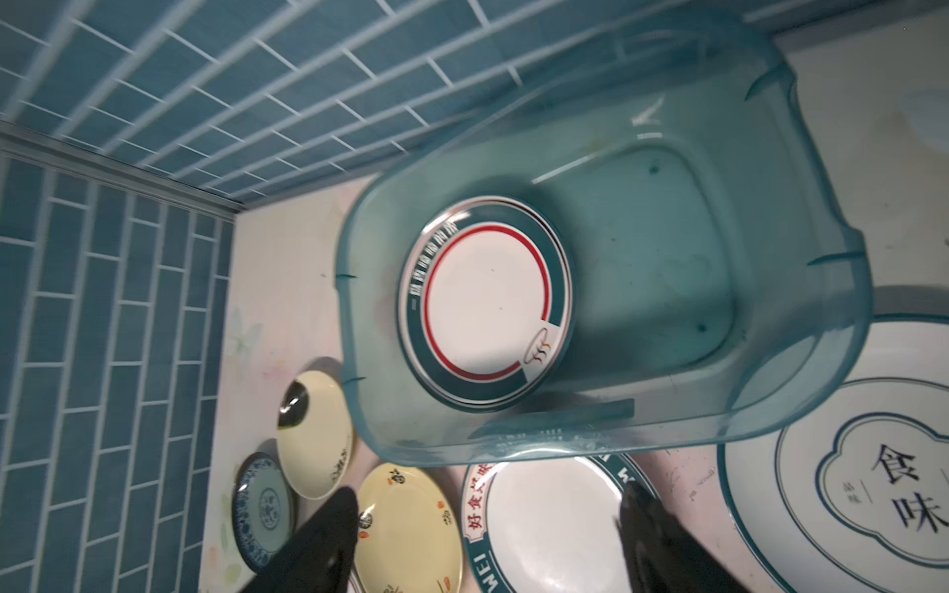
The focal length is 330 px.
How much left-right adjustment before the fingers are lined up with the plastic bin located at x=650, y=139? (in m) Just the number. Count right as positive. +0.145
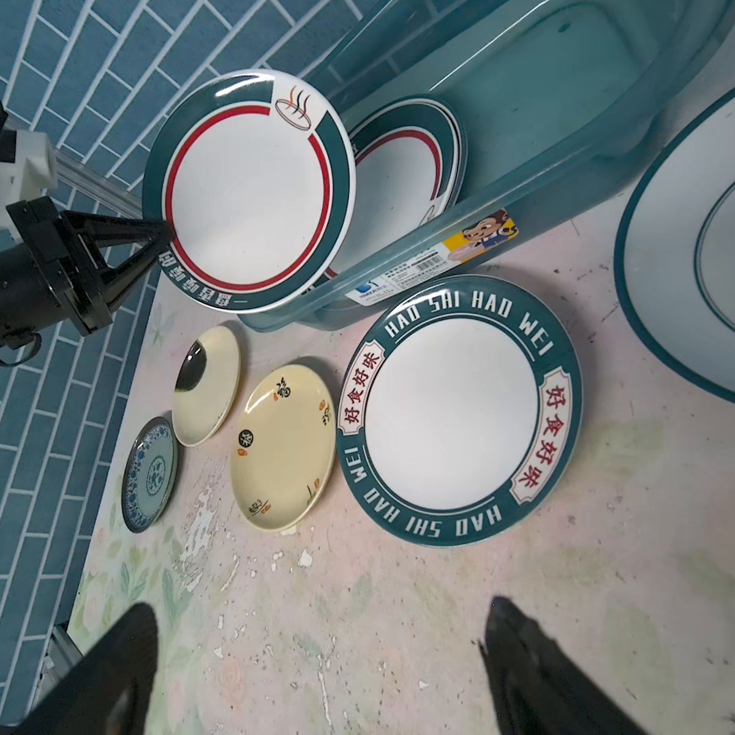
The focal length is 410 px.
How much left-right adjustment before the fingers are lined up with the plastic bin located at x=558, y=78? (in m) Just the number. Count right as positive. +0.191
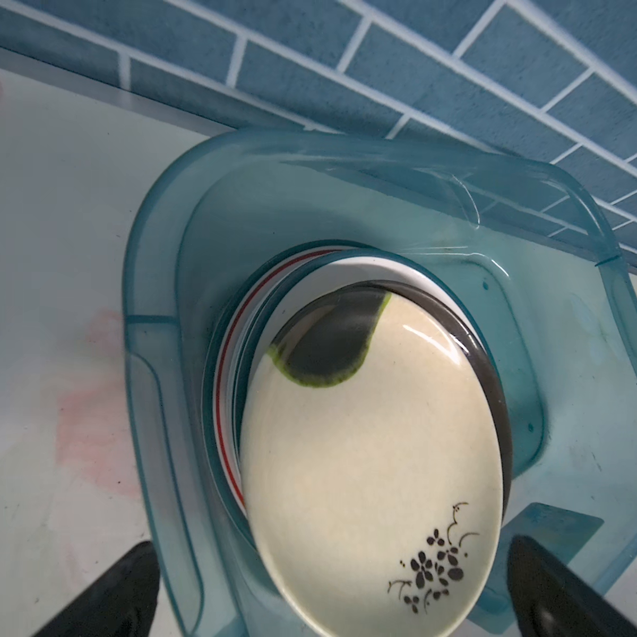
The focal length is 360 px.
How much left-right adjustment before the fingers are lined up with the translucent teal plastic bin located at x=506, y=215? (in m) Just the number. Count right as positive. +0.170
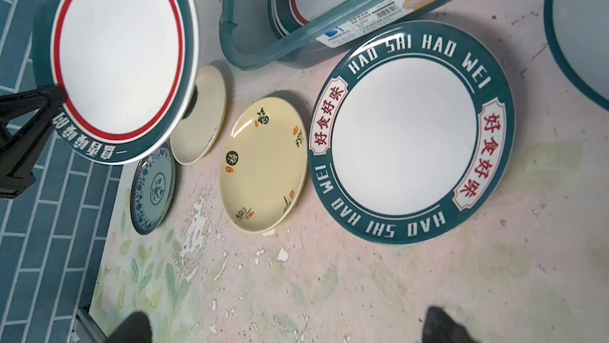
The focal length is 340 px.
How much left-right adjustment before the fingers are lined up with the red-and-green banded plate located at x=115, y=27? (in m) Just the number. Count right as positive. -0.144
